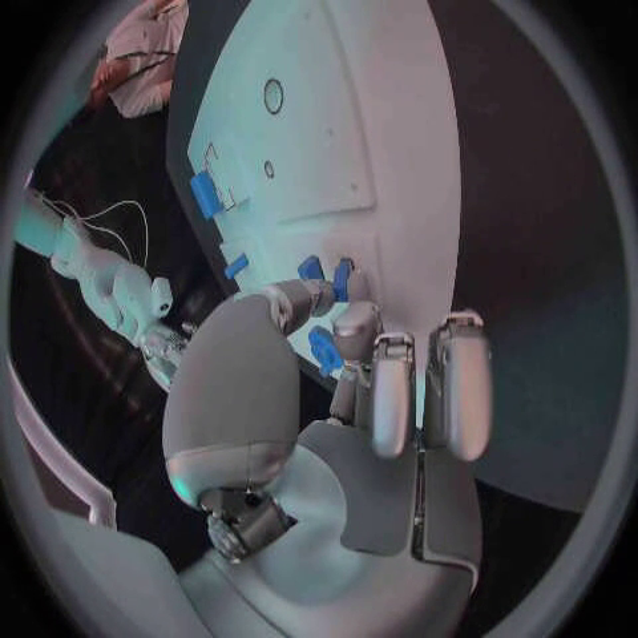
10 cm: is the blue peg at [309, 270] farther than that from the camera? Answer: yep
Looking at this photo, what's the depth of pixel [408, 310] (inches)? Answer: approximately 5.1 in
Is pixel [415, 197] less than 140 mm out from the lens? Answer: yep
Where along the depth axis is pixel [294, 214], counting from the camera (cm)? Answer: approximately 14.6 cm
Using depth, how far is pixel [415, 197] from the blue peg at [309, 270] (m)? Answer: approximately 0.096 m
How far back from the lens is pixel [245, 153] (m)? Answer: approximately 0.141 m
